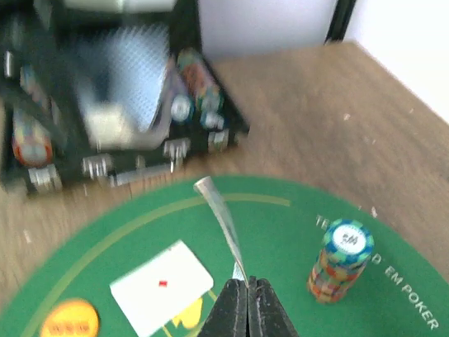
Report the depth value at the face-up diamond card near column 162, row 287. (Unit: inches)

That's 12.8 inches.

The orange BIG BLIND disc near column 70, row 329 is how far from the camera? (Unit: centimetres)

29.2 centimetres, roughly.

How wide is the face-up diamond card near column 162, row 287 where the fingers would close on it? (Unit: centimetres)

8.6 centimetres wide.

